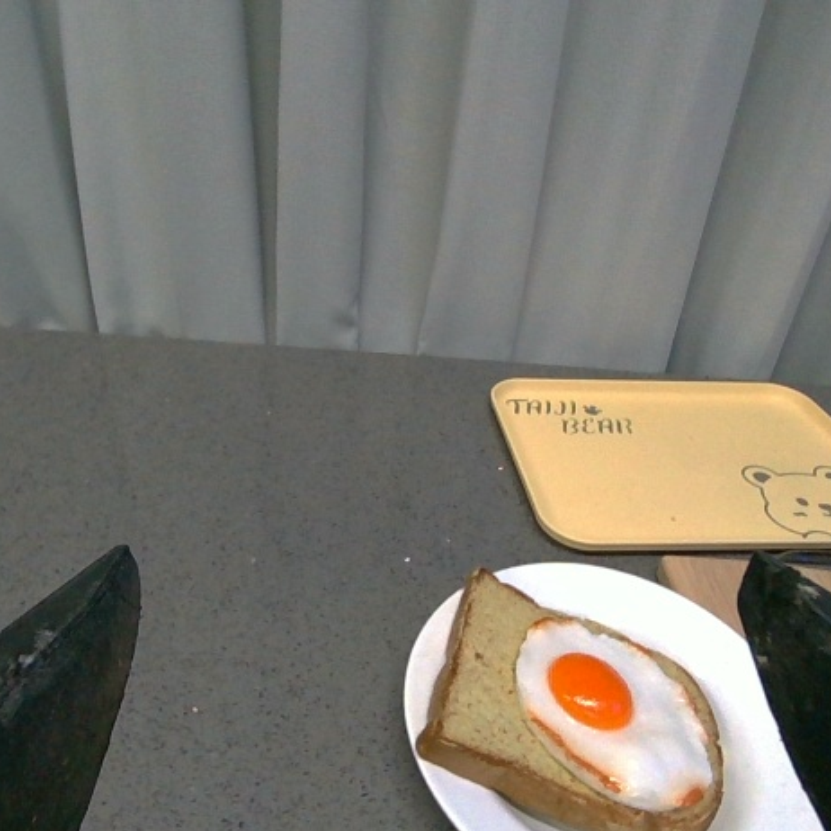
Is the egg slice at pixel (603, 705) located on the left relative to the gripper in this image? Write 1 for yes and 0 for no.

0

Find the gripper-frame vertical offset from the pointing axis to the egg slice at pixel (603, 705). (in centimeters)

21 down

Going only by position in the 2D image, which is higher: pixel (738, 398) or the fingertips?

pixel (738, 398)

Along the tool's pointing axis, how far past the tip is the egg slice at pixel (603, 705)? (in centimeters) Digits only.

15

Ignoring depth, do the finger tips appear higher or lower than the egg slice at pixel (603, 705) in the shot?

higher

